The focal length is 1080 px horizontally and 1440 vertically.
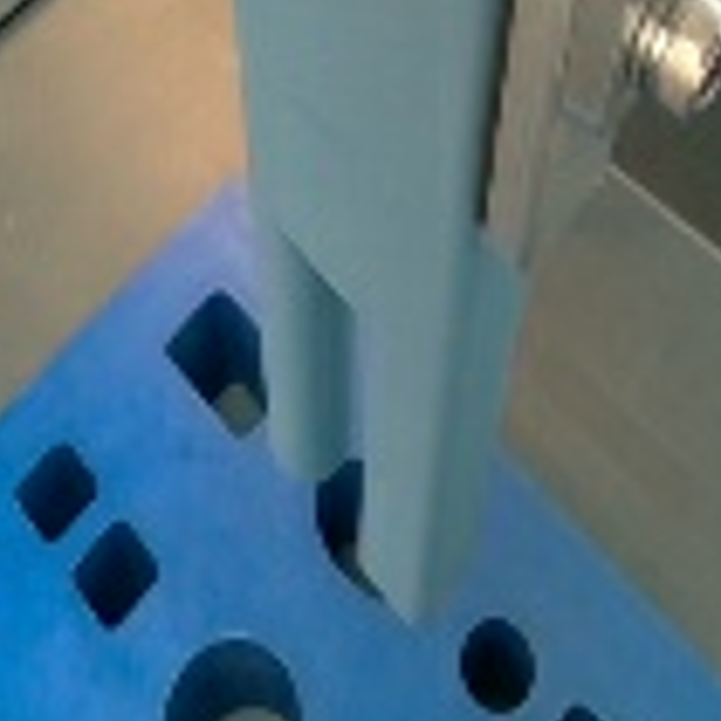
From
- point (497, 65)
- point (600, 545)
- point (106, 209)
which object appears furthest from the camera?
point (106, 209)

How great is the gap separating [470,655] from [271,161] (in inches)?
8.53

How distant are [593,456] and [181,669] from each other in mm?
173

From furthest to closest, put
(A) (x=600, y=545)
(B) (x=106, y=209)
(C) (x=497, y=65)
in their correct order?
(B) (x=106, y=209)
(A) (x=600, y=545)
(C) (x=497, y=65)

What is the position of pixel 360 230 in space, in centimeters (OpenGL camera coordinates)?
(0.0, 1.4, -15.4)

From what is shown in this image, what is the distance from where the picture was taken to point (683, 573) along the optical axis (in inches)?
15.73

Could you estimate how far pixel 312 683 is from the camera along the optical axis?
33.5 cm

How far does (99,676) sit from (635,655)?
0.166 metres

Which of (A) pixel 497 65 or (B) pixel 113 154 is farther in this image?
(B) pixel 113 154

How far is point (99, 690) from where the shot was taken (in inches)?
13.22

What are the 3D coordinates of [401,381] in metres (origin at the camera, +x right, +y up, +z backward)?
(0.006, -0.002, -0.166)

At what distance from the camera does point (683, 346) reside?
0.438 metres

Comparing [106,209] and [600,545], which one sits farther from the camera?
[106,209]

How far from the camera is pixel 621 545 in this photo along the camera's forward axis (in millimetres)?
405

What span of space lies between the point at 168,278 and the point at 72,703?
122 millimetres

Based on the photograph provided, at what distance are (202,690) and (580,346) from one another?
18.4 cm

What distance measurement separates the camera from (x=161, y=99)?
1.644 feet

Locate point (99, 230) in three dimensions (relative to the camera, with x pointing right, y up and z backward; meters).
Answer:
(-0.116, 0.044, -0.471)

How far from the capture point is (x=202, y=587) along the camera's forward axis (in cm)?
34.9

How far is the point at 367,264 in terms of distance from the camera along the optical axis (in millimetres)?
157

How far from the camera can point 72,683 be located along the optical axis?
337mm

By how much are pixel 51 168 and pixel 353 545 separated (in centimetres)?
20.1
